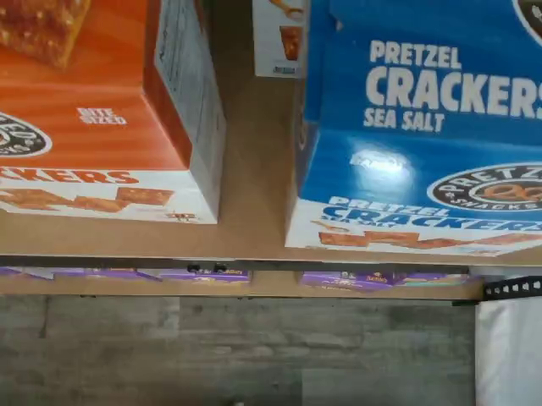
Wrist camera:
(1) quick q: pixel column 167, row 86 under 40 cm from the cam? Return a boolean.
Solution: True
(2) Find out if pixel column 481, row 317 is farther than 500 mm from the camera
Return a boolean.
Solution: True
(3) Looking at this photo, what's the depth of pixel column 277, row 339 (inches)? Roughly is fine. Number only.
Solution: 41
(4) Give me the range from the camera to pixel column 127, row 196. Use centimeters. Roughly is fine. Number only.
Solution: 26
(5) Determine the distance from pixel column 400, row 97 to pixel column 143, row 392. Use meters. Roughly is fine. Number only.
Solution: 1.00
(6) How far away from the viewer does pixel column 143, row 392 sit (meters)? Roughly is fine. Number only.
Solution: 1.01
